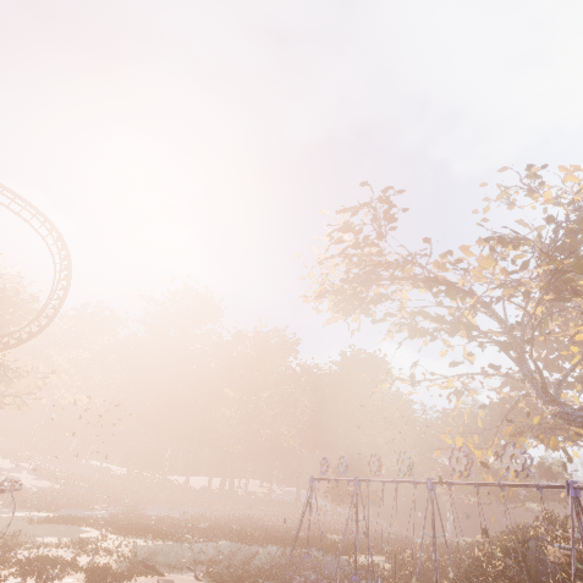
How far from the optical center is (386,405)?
67.5m

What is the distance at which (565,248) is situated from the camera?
2500 cm

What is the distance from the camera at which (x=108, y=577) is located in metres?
19.4

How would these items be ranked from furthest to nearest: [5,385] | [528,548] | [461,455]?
[5,385]
[528,548]
[461,455]

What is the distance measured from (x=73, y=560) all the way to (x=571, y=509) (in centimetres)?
2396

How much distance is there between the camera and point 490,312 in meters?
28.6

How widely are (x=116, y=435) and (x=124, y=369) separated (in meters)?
12.3

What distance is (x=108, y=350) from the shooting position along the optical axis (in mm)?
73123

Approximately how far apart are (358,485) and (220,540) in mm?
16054

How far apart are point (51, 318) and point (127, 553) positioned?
17.9m

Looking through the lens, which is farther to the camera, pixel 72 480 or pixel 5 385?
pixel 72 480

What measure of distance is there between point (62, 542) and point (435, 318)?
28828 mm

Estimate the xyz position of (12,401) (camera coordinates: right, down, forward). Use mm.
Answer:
(-26699, 10719, 37362)

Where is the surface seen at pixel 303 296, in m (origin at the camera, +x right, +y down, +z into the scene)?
(1.11, 0.60, 34.87)

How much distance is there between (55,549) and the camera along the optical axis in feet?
77.4

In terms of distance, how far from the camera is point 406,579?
26.1 m

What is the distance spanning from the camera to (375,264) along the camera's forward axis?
2629 centimetres

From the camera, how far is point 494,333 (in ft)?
74.3

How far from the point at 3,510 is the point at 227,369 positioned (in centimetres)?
4581

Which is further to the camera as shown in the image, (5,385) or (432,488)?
(5,385)

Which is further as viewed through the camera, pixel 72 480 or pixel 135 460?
pixel 135 460

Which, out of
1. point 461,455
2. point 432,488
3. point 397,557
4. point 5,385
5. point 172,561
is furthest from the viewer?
point 5,385

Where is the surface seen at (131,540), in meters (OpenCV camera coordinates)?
(-11.16, 17.53, 27.00)
